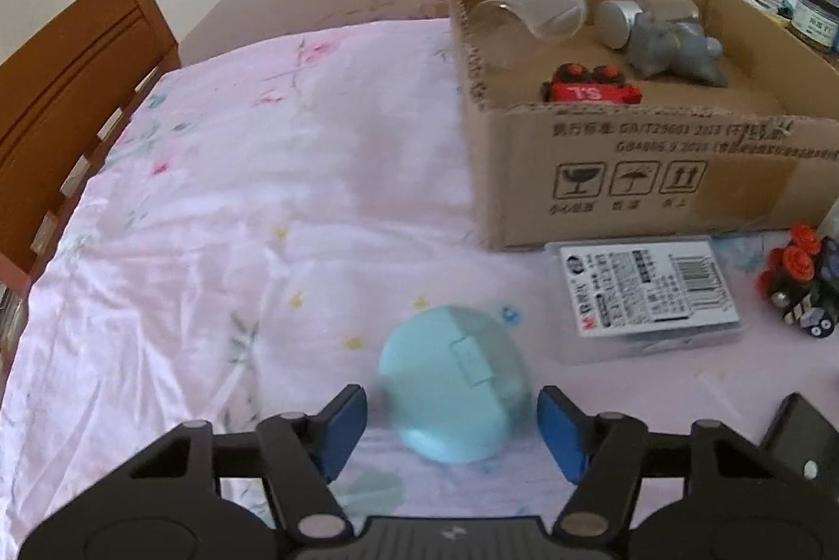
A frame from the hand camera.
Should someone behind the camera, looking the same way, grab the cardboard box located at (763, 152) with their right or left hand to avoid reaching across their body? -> Right.
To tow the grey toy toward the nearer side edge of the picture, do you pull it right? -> Yes.
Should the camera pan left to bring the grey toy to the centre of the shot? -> No.
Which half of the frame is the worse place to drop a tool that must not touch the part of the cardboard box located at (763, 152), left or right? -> Right.
